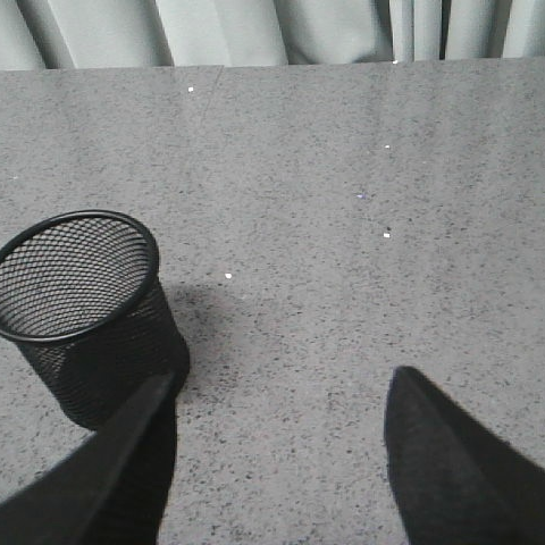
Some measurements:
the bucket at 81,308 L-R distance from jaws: left 12.4 cm
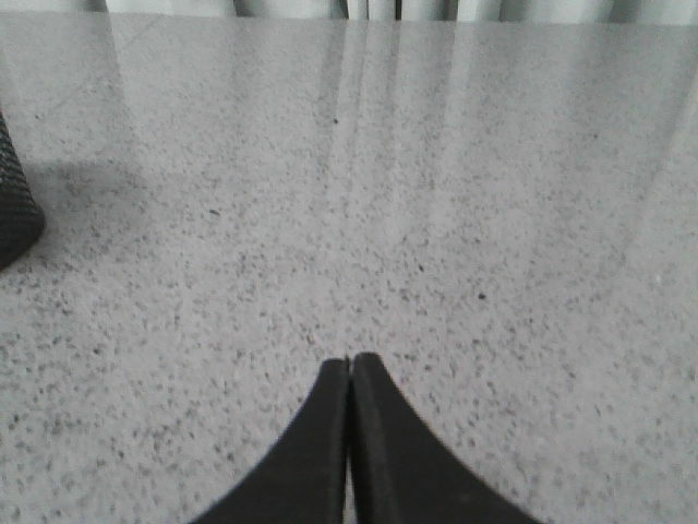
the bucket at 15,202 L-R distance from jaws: left 13.7 cm
